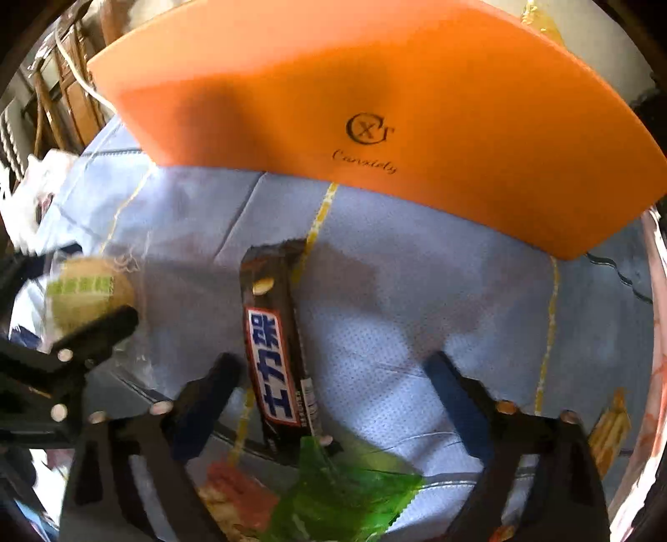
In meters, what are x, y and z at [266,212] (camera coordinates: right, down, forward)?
(-0.036, -0.040, 0.132)

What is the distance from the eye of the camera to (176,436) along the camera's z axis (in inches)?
2.03

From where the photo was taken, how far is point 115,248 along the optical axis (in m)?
0.130

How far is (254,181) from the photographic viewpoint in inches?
5.53

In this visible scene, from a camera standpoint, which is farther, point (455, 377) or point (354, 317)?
point (354, 317)

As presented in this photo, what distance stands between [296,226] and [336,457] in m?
0.113

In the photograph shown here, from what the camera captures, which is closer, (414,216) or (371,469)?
(371,469)

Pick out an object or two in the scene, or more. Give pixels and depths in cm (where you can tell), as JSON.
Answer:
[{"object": "brown chocolate bar", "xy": [275, 346], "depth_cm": 9.1}, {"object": "orange-red snack packet", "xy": [234, 492]}, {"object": "green wrapper", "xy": [346, 496]}]

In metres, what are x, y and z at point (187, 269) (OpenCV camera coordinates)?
(-0.078, -0.008, 0.123)

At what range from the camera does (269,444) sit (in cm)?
9.0

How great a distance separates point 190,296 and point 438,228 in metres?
0.136

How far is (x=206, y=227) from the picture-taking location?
13.1cm

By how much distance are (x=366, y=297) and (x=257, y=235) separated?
64 mm

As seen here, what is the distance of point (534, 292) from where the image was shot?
11.8 centimetres

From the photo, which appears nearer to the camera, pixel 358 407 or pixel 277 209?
pixel 358 407

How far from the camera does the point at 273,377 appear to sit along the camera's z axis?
0.090 meters

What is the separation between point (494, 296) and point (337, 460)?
0.113 m

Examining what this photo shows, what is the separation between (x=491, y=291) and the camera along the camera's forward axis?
0.118 meters
